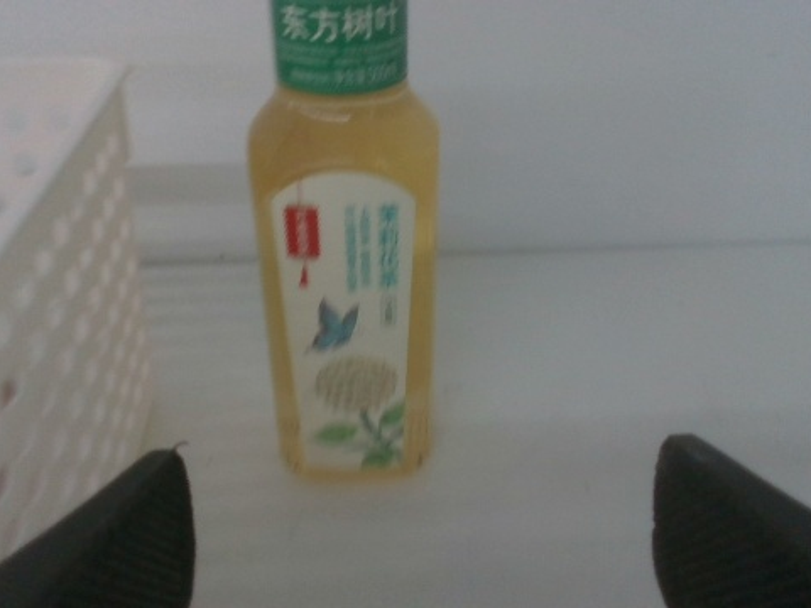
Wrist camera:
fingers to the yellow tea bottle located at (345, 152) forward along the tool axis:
0.11 m
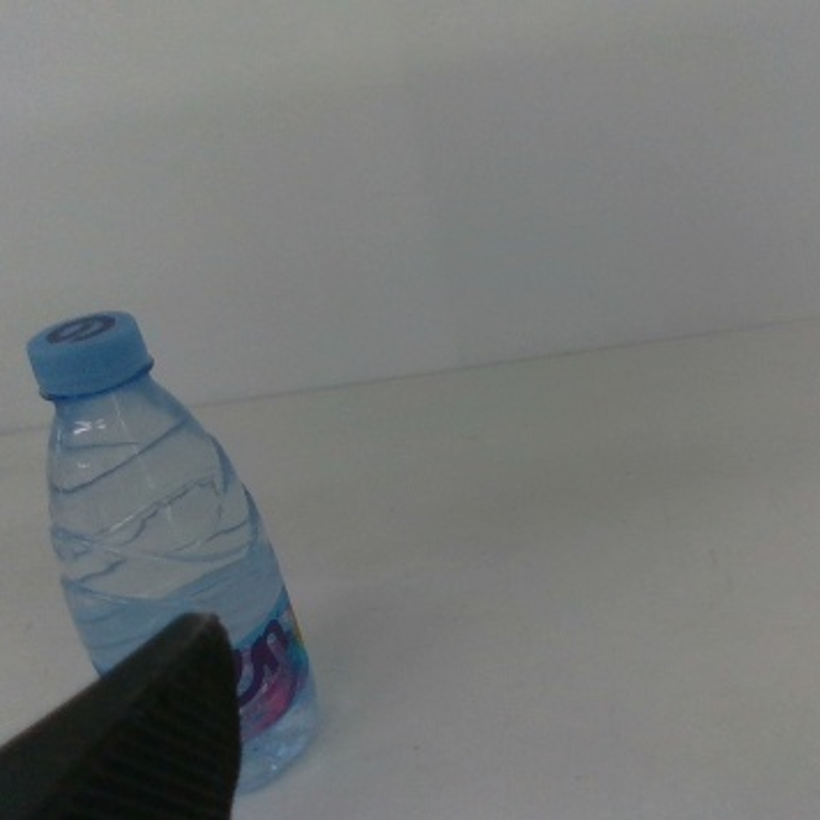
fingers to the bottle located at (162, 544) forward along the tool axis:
0.18 m
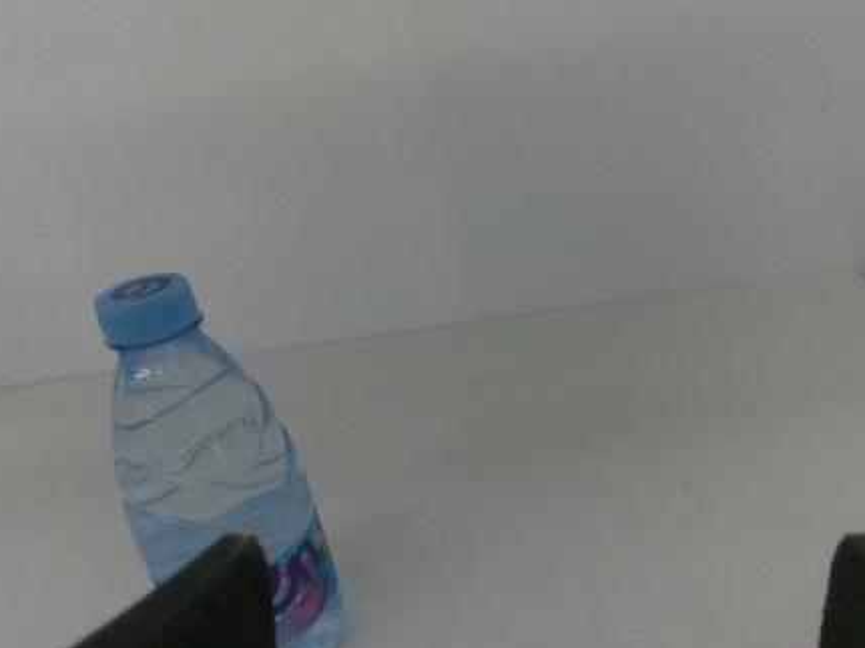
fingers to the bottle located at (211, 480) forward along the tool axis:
0.18 m
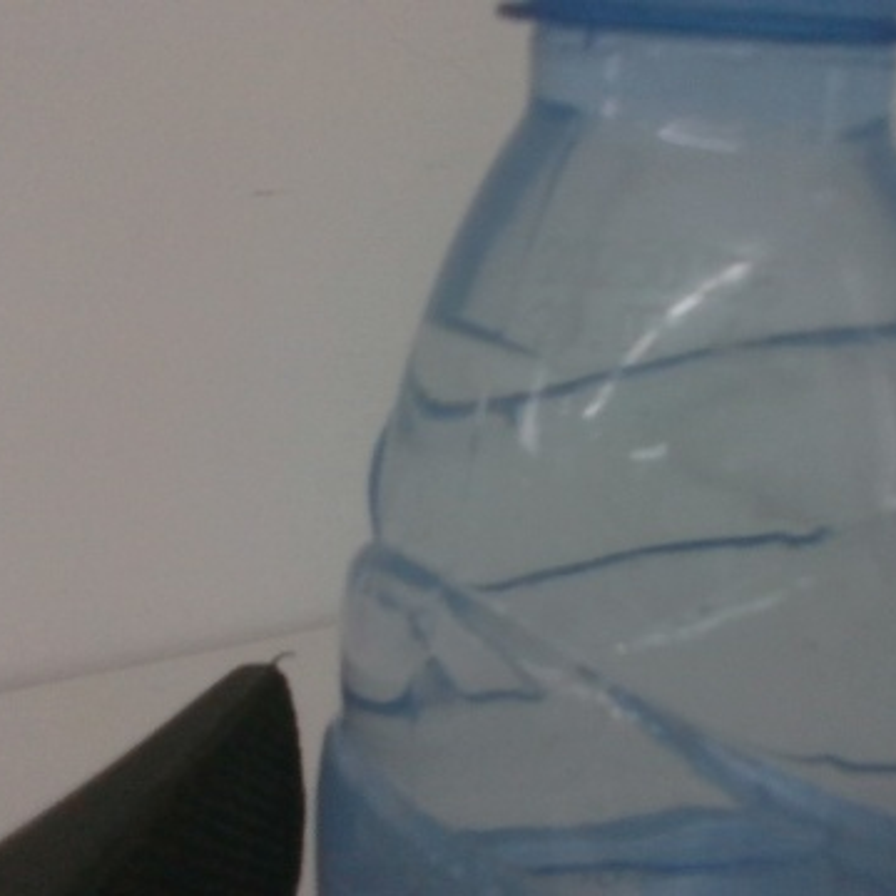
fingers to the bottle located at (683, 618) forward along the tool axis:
0.15 m
